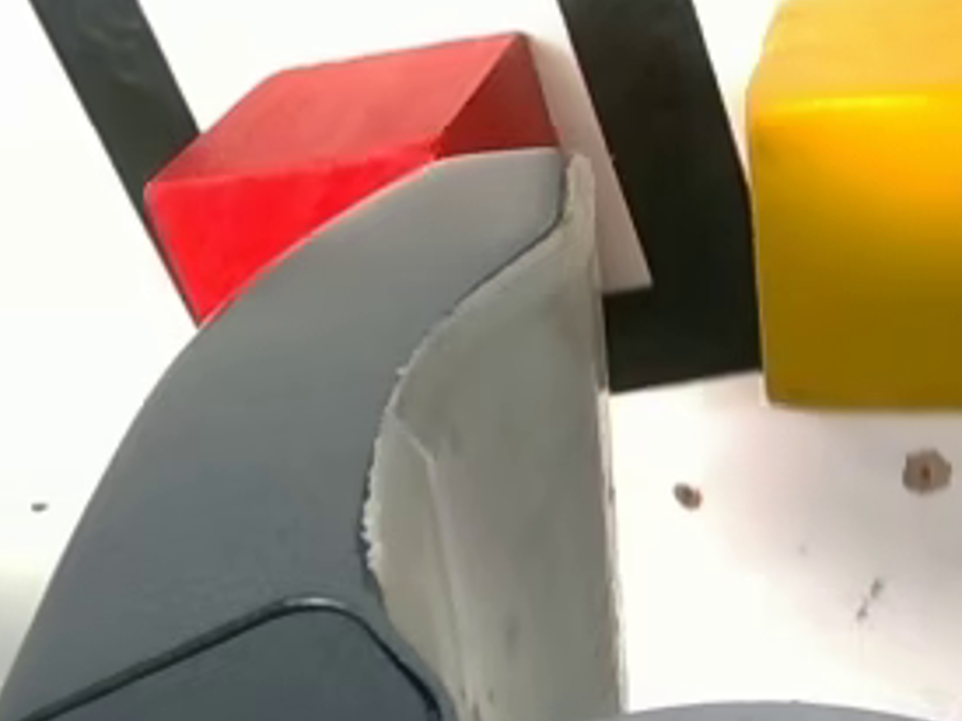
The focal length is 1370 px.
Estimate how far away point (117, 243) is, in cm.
22.3
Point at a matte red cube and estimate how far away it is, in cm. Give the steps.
Position in the image: (316, 138)
Opposite edges: (157, 239), (529, 53)
Apparent size = sqrt((529 - 157)^2 + (239 - 53)^2) = 416 px
Actual size ≈ 5.5 cm
Depth = focal length * actual size / apparent size = 1370 * 5.5 / 416 = 18.1 cm
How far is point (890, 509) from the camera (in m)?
0.21
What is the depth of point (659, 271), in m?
0.20
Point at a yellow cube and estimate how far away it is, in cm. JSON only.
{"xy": [946, 138], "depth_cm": 14.1}
